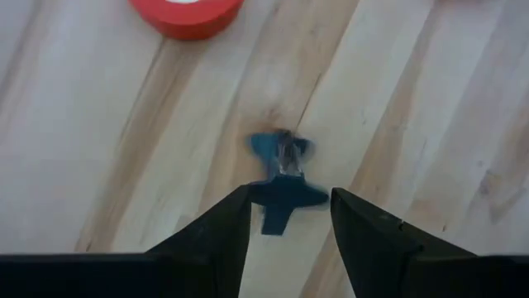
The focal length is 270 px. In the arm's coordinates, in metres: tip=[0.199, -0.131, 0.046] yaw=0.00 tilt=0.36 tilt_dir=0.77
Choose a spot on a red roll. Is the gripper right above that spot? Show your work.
Red roll: at (192, 21)
Where the gripper would land: (263, 176)
Offset right in the picture ~ -0.038 m
Offset up in the picture ~ 0.074 m
Picture right, in the arm's axes = (cos(yaw), sin(yaw)) = (cos(0.00), sin(0.00)) = (1.000, 0.000)
Picture up, in the arm's axes = (-sin(yaw), cos(yaw)) = (0.000, 1.000)
Move = offset right * picture right + offset up * picture up = -0.038 * (1.000, 0.000) + 0.074 * (0.000, 1.000) = (-0.038, 0.074) m
New position = tip + move = (0.199, -0.131) + (-0.038, 0.074) = (0.161, -0.057) m
Length of the move = sqrt((-0.038)**2 + 0.074**2) = 0.083 m
Lined up (within 0.02 m)? 0.083 >= 0.02, so no
